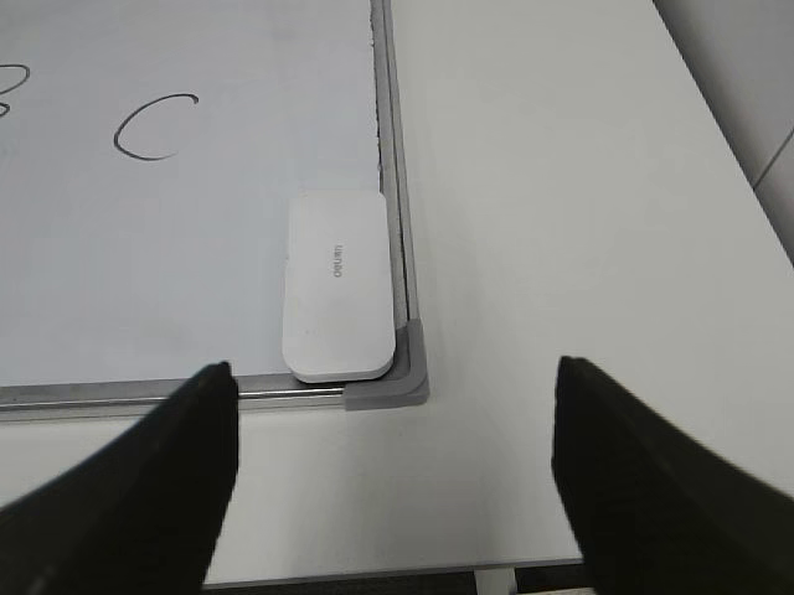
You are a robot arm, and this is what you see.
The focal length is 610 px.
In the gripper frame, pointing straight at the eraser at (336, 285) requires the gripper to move down.
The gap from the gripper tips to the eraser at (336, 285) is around 0.261 metres.
